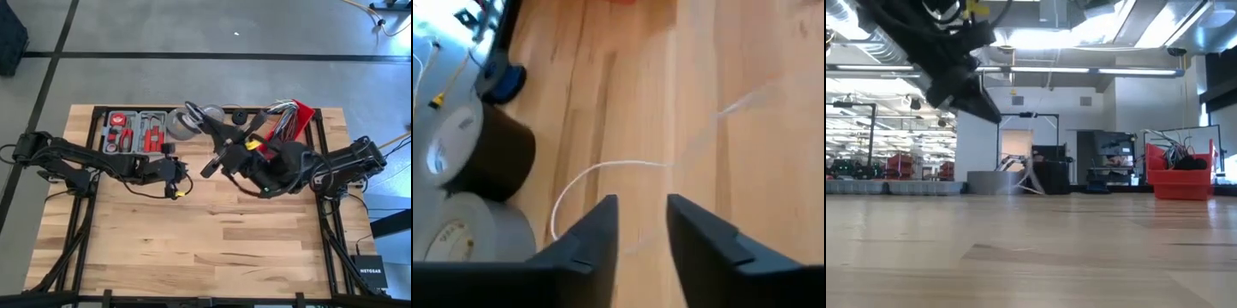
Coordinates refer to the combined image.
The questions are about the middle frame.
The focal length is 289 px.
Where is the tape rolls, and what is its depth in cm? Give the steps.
Location: (476, 178)
Endpoints: (459, 192), (500, 110)
Apparent size = √((500 − 459)² + (192 − 110)²) = 92 px
True size ≈ 9.6 cm
Distance = focal length × true size ÷ apparent size = 289 × 9.6 ÷ 92 = 30.2 cm
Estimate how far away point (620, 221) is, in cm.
25.4
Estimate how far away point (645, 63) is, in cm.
30.2
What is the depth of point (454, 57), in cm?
289.9
